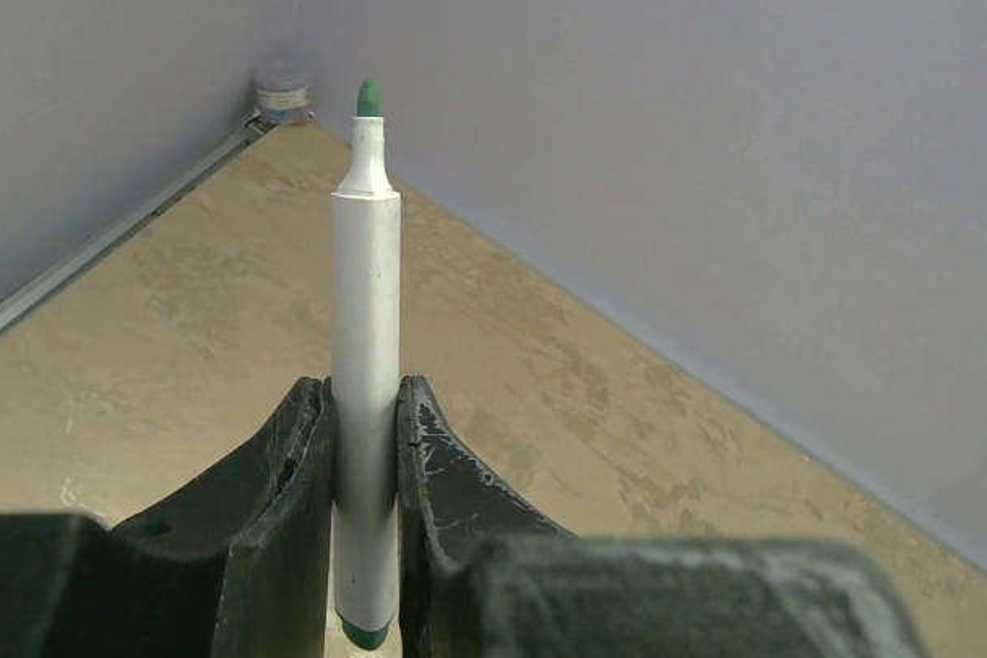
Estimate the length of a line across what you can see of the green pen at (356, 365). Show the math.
True size ≈ 1.2 cm
Edge pixels: (331, 365), (398, 365)
Size in the image = 398 - 331 = 67 px
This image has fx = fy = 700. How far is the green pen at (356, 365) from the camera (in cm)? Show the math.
Depth = focal length * true size / size in the image = 700 * 1.2 / 67 = 12.5 cm
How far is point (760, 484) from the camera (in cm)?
71.8
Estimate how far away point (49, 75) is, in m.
0.436
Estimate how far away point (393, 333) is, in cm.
12.7
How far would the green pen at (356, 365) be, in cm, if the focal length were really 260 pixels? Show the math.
Depth = focal length * true size / size in the image = 260 * 1.2 / 67 = 4.7 cm
